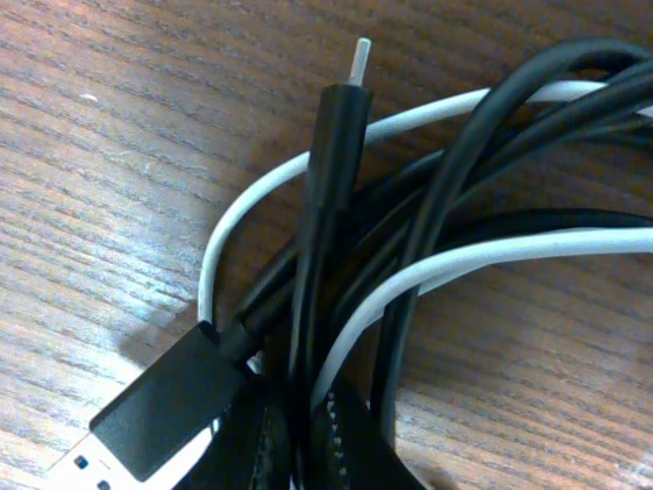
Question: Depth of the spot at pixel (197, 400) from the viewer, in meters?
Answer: 0.083

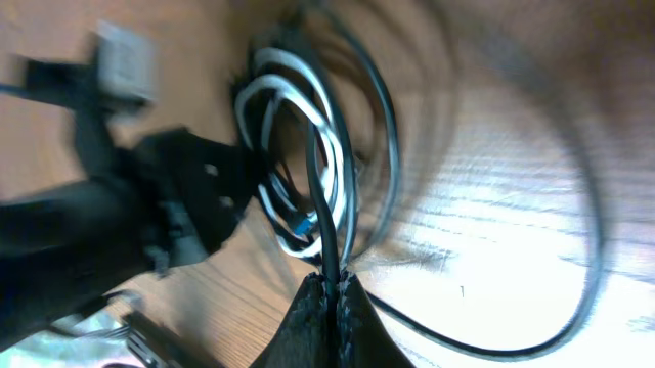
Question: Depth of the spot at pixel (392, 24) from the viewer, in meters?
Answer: 0.174

